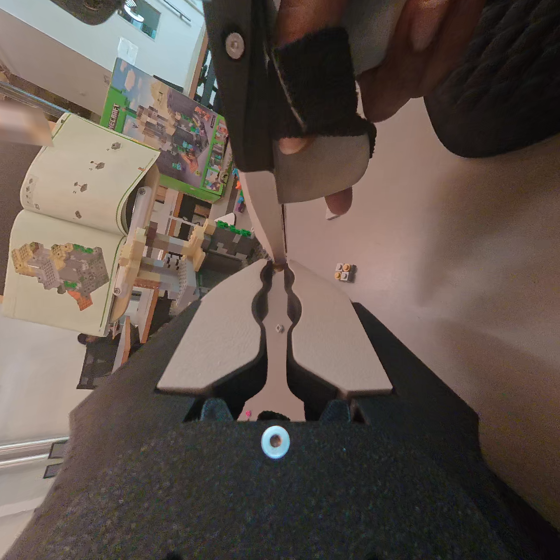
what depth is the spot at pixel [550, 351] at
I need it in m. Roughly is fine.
0.11 metres
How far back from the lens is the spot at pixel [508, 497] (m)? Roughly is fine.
0.11 metres
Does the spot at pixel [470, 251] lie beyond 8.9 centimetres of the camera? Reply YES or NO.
YES
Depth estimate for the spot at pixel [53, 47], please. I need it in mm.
3293 millimetres
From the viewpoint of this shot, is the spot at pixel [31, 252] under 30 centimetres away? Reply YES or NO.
NO
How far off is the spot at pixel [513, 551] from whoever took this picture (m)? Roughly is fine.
0.04 metres
